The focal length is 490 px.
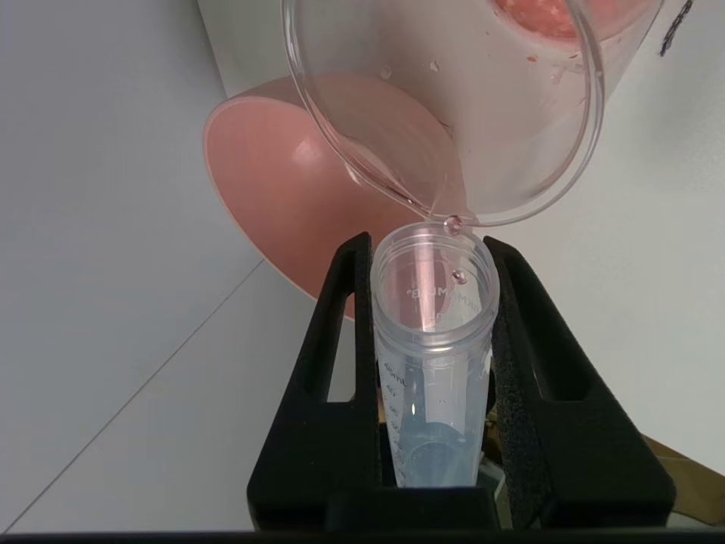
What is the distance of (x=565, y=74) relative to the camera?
7.73 inches

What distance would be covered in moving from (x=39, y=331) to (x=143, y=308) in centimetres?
7.3

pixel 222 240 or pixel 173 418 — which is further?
pixel 173 418

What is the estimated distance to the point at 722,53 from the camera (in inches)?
6.30

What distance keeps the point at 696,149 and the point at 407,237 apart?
0.146m

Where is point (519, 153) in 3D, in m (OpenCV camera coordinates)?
(0.079, -0.059, 0.239)

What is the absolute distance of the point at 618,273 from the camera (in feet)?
0.848

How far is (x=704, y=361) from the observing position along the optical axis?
26.7 cm

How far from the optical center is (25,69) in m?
0.232

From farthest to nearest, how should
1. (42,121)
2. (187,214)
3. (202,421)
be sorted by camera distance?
(202,421) → (187,214) → (42,121)

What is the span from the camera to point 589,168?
223 millimetres

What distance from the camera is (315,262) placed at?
31.7 centimetres

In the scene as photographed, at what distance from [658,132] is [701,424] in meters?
0.221

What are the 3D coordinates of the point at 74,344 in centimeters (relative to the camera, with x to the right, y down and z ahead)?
(-18.8, 4.7, 32.8)

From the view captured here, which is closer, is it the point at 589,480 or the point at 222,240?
the point at 589,480

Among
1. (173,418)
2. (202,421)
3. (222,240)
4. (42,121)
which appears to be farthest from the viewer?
(202,421)

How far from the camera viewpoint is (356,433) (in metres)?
0.074

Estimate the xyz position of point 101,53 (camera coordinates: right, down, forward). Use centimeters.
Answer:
(-13.6, -11.4, 25.9)

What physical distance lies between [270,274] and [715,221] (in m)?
0.385

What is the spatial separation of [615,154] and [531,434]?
17.9cm

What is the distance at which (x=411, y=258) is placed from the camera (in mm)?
123

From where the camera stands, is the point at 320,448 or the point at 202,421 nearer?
the point at 320,448

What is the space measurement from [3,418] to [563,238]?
35.1 cm
